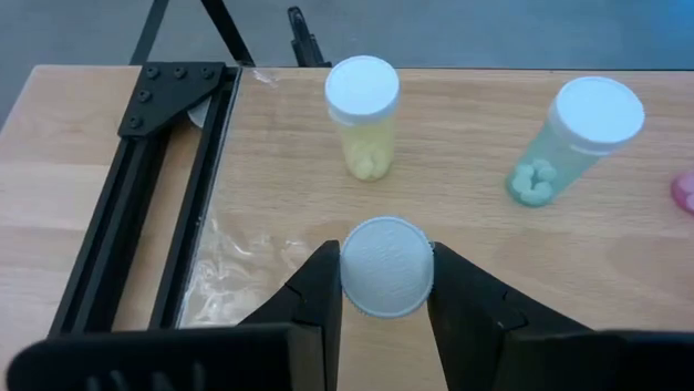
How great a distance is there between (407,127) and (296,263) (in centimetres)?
9.0

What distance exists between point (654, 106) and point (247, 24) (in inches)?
60.57

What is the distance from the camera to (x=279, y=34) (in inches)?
55.91

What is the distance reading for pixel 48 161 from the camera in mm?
257

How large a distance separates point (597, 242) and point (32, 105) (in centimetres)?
38.8

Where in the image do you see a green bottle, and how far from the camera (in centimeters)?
(571, 139), 11.5 centimeters

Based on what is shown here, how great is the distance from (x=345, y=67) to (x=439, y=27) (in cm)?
140.8

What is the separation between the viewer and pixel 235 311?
16.3cm

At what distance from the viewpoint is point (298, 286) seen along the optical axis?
0.08 meters

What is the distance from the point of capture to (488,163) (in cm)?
17.7

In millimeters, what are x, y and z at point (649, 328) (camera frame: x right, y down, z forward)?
(124, 55, 143)

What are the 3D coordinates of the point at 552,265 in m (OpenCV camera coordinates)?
(0.091, 0.031, 0.156)

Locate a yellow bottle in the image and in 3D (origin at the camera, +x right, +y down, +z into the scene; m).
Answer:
[363,106], at (0.006, -0.031, 0.125)

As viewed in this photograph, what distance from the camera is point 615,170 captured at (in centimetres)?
17.0

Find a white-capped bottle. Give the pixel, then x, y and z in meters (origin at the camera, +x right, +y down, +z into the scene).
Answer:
(385, 267), at (0.011, 0.020, 0.098)

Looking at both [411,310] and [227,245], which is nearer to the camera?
[411,310]

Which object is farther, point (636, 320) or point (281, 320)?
point (636, 320)

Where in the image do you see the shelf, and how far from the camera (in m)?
[461,187], 0.174 m

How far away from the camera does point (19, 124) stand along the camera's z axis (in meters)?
0.27

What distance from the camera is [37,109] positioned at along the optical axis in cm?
27.8

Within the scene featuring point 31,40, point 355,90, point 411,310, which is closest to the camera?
point 411,310
